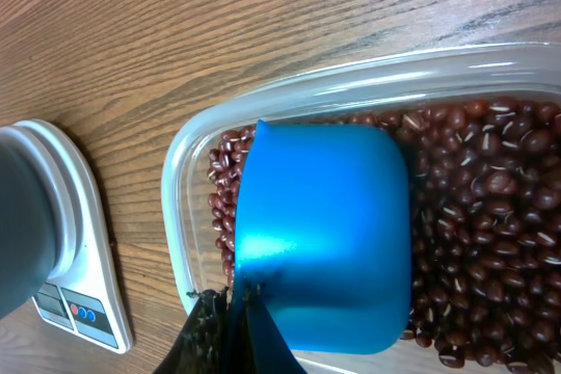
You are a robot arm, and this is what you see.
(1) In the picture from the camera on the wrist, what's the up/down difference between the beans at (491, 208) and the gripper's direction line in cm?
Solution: Up by 2.2 centimetres.
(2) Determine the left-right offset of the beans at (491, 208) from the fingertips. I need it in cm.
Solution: Right by 7.9 centimetres.
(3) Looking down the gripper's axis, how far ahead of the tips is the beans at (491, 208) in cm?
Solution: 2.0 centimetres.
